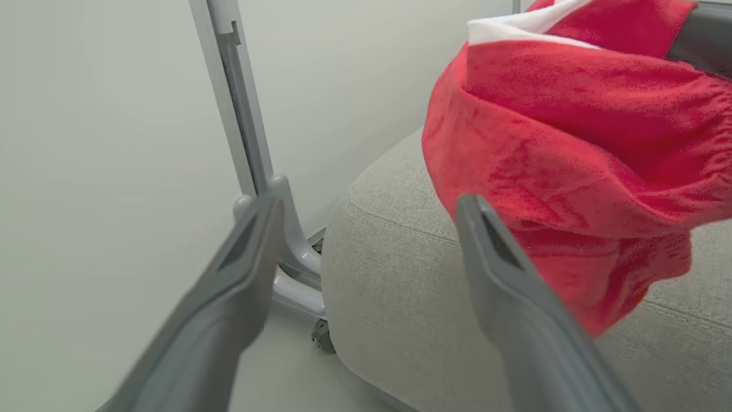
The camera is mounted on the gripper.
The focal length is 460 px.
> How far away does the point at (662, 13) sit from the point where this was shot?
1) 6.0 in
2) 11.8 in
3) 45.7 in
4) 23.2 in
1) 6.0 in
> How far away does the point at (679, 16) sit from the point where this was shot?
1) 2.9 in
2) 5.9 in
2) 5.9 in
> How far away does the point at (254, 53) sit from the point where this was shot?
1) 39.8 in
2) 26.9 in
2) 26.9 in
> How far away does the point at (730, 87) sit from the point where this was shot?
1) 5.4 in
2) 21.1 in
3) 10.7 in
1) 5.4 in
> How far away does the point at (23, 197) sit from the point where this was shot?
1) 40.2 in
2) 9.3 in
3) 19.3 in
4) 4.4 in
3) 19.3 in
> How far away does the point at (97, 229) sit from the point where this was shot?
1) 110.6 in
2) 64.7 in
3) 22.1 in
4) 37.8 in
3) 22.1 in
